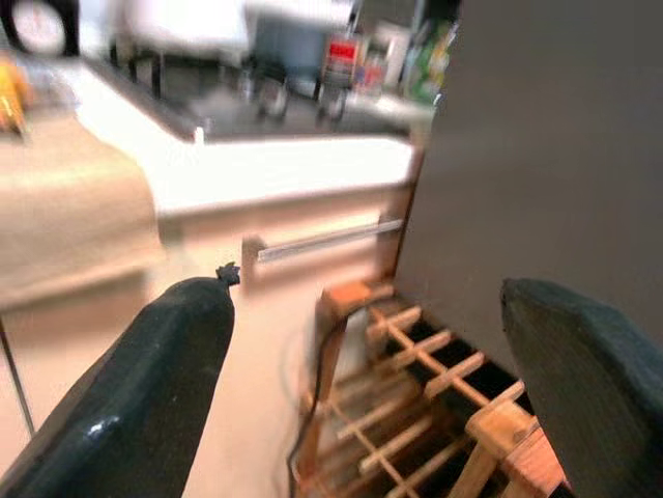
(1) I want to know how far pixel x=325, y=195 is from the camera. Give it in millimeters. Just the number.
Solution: 423
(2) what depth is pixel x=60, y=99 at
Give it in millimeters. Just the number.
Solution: 390
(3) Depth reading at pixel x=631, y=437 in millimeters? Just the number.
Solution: 60
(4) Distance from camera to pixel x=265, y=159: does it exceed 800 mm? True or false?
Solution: False
